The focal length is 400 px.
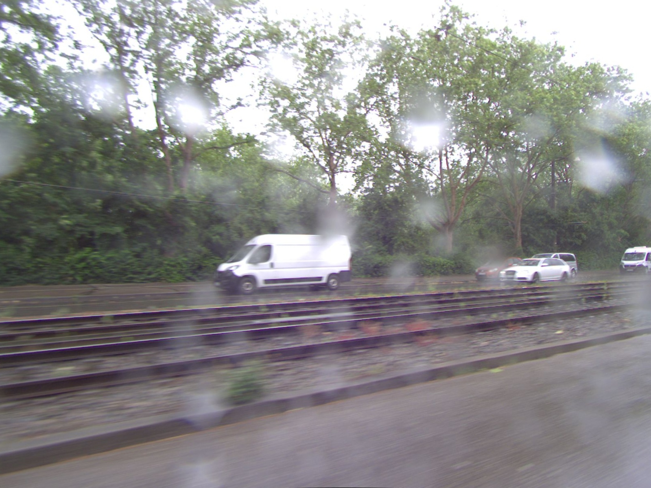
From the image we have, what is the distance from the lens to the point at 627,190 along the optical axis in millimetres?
48710

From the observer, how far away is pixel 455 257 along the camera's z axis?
3082 centimetres

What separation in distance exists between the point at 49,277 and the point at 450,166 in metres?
33.4

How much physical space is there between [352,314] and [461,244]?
104ft

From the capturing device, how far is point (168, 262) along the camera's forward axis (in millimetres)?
20508

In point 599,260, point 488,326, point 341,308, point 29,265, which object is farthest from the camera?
point 599,260

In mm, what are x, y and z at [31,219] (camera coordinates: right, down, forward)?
(-12406, -981, 17668)

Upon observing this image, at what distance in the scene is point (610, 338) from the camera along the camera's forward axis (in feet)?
21.0

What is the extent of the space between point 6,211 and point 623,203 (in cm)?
5572

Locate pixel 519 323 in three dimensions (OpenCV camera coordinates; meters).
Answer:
(3.82, 1.50, 7.69)

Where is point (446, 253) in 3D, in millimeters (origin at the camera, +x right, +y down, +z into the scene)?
(9653, 762, 31247)

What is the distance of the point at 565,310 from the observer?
8996 millimetres

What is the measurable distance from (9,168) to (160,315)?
1533 cm

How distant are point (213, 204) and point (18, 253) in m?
8.79

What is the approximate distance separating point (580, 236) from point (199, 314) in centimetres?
4572

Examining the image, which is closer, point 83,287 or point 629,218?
point 83,287

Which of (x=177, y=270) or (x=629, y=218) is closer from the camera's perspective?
(x=177, y=270)

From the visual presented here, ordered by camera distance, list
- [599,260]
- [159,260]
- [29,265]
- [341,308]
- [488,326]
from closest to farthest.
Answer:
[488,326]
[341,308]
[29,265]
[159,260]
[599,260]

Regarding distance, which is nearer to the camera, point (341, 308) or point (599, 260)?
point (341, 308)

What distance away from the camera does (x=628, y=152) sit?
4513cm

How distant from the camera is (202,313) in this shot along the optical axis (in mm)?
9255

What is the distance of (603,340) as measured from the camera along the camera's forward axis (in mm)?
6301

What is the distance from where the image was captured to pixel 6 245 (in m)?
17.8
